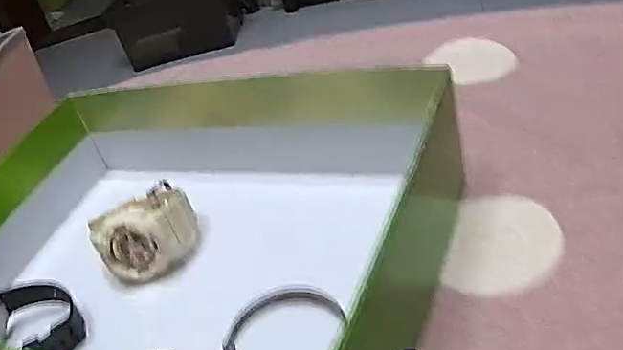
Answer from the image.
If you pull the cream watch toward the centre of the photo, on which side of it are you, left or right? Right.
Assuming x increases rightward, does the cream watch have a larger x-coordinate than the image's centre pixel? No.
